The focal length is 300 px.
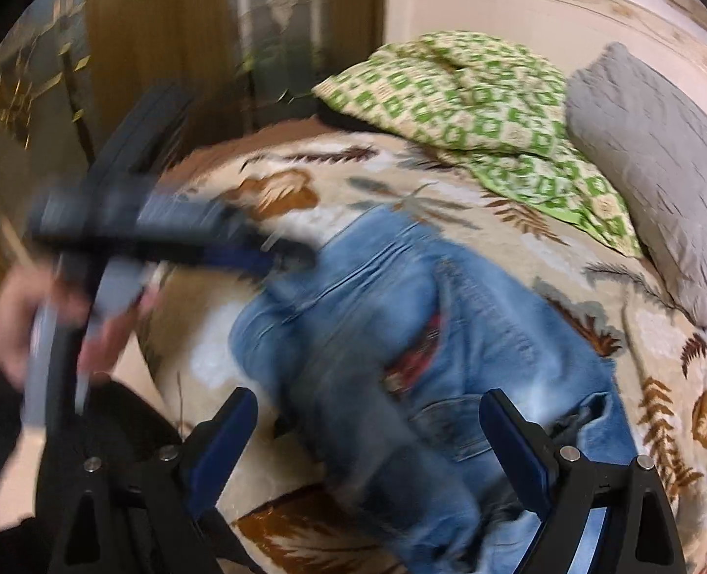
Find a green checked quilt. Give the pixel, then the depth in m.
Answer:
[483,112], 0.393 m

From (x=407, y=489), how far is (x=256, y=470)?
0.355ft

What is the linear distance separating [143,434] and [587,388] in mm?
341

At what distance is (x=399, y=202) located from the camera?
373 millimetres

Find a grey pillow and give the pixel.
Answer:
[664, 166]

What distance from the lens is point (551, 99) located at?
377mm

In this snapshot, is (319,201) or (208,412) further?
(319,201)

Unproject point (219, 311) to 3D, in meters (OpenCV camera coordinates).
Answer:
(-0.122, 0.021, 0.254)

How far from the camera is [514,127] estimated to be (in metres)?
0.374

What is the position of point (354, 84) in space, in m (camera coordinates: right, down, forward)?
(-0.002, -0.397, 0.492)

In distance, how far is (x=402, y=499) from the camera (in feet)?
0.405

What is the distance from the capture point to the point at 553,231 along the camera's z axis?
362 millimetres

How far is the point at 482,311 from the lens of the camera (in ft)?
0.654

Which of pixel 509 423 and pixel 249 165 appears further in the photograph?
pixel 249 165

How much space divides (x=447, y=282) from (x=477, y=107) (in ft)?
1.314

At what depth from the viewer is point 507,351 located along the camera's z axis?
18.7 cm

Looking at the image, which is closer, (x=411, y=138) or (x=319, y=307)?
(x=319, y=307)

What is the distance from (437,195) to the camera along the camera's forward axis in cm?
38.8

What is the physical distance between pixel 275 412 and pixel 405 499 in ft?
0.366
